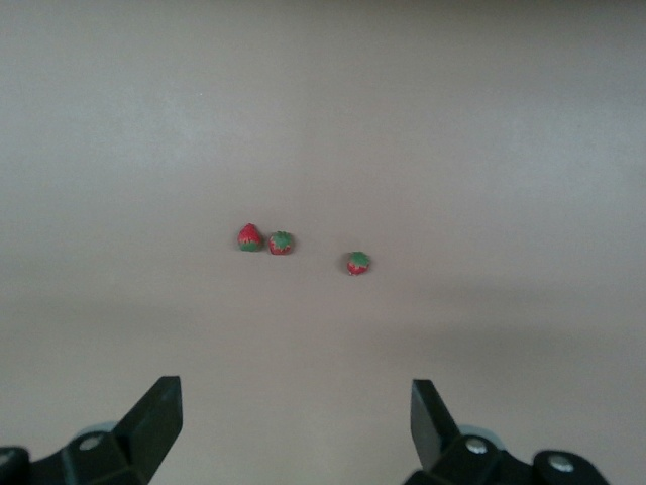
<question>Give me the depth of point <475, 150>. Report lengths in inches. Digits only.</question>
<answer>21.8</answer>
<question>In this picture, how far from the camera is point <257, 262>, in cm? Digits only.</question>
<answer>58.3</answer>
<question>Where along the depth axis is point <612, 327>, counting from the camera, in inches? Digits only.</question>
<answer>23.3</answer>
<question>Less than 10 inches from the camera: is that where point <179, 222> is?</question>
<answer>No</answer>
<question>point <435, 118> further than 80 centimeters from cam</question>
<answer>No</answer>
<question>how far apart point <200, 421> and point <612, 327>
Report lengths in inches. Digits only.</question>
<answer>25.9</answer>
